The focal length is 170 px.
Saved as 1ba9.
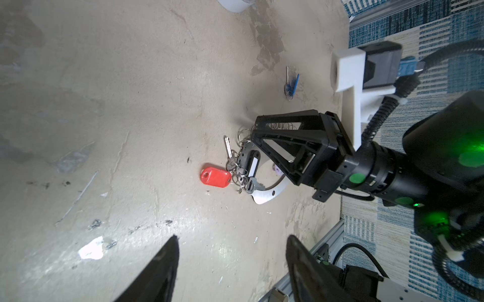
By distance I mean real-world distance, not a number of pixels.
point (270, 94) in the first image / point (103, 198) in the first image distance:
26.8 centimetres.
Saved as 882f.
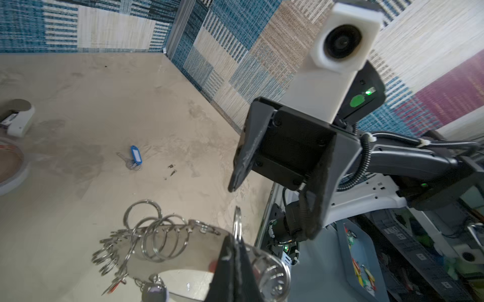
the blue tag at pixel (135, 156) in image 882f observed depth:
40.4 centimetres.
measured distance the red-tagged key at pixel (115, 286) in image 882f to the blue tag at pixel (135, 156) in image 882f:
23.5 centimetres.
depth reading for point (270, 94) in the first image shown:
30.1 centimetres.
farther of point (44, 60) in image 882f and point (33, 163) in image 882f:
Point (44, 60) in image 882f.
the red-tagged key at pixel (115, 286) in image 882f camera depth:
26.5 centimetres.
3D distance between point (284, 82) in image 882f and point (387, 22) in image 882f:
31.0 centimetres.
